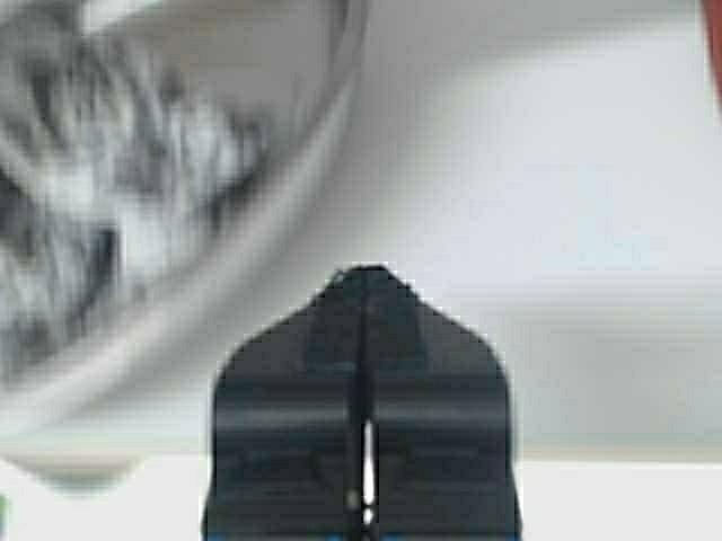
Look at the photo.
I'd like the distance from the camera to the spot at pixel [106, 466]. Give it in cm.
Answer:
Looks like 55.1 centimetres.
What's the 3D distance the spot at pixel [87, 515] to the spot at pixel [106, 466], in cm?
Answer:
roughly 4.2 centimetres
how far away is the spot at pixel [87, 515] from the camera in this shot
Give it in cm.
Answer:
55.3 centimetres or so.
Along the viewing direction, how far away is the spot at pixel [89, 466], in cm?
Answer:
Roughly 54.7 centimetres from the viewpoint.
